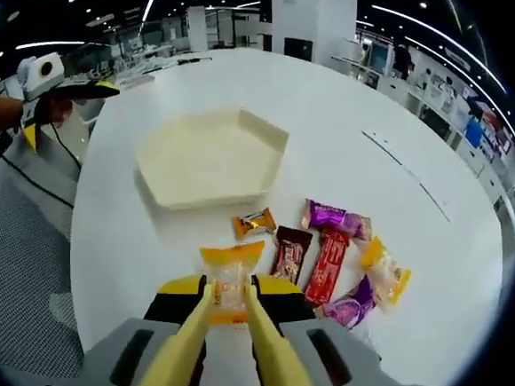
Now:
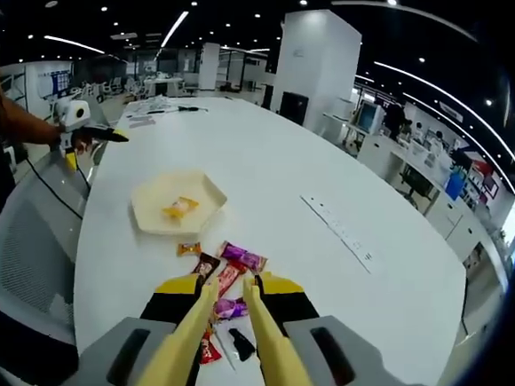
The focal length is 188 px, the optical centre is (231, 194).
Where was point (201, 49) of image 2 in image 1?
[185, 14]
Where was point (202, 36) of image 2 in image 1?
[183, 1]
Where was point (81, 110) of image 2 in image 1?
[47, 65]
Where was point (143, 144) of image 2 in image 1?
[142, 102]
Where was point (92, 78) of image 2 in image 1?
[78, 69]
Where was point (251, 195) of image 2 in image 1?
[308, 132]
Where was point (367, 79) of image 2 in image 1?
[365, 23]
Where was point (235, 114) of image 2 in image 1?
[244, 59]
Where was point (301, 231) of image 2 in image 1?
[382, 173]
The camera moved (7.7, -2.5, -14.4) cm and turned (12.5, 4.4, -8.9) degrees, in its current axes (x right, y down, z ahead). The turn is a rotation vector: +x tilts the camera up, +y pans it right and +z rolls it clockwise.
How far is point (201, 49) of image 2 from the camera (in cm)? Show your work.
Match in image 1: (185, 14)
Lens distortion: too large to triangulate
Estimated depth ~ 530.8 cm
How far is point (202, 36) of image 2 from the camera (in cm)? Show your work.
Match in image 1: (183, 1)
Lens distortion: too large to triangulate
Estimated depth ~ 492.0 cm
